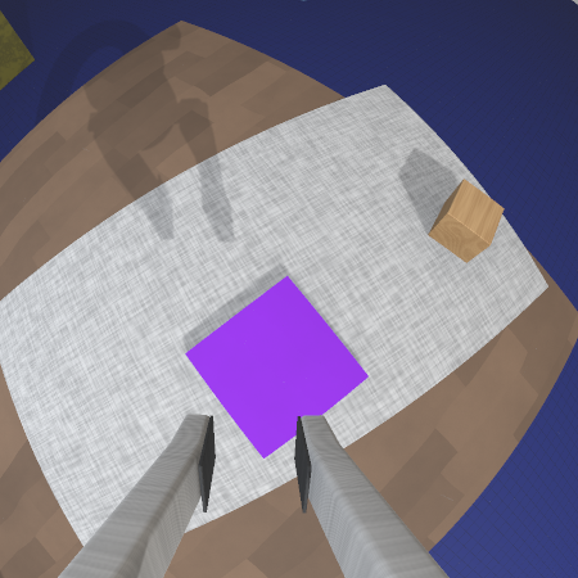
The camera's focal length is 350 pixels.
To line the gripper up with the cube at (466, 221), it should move 5.4 inches to the right and 3.4 inches up.
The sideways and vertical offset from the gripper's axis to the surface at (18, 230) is 8.5 inches to the left and 3.4 inches up.
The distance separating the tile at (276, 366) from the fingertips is 3.6 inches.
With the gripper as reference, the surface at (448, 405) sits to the right.
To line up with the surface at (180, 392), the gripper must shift left.
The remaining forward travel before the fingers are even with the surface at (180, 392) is 3.7 inches.
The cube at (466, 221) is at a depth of 7.5 inches.
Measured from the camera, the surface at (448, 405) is 8.1 inches away.
